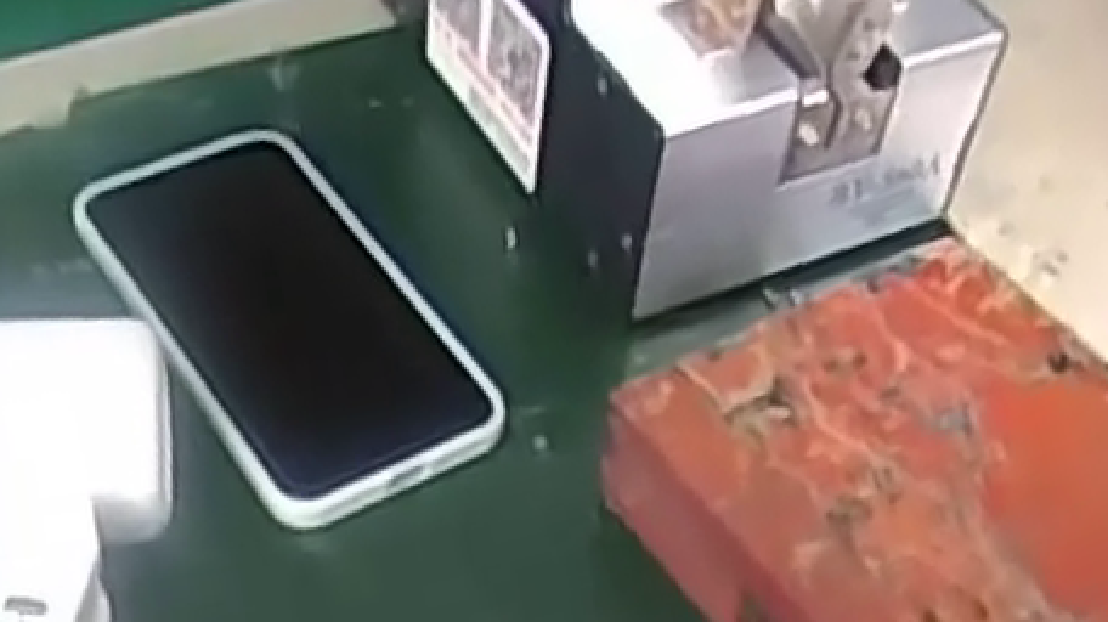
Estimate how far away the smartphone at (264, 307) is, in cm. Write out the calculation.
Opposite edges: (179, 153), (410, 490)
Real span across the line of sight ≈ 12.0 cm
Apparent span = √((410 - 179)² + (490 - 153)²) = 409 px
Focal length ≈ 1770 px
Depth = focal length · real span / apparent span = 1770 · 12.0 / 409 = 51.9 cm
